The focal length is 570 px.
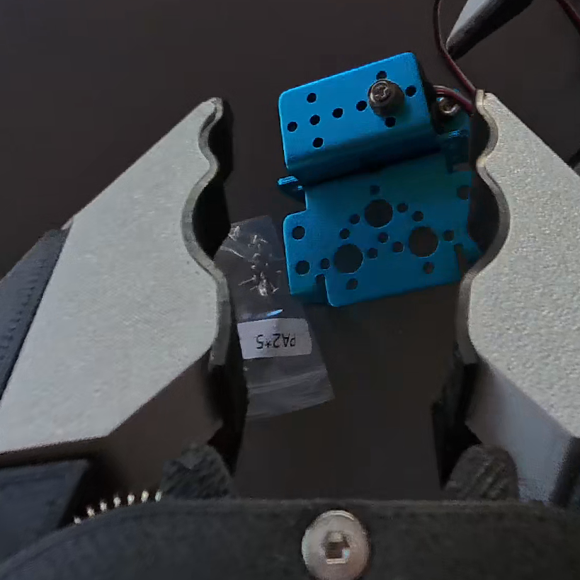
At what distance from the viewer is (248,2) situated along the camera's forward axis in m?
0.20

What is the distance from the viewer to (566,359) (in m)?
0.07

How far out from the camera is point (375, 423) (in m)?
0.18

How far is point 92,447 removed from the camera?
0.07 metres

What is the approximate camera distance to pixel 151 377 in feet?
0.25

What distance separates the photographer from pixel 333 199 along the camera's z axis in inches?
6.38

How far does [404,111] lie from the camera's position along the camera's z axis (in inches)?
5.65

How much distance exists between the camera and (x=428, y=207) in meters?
0.15
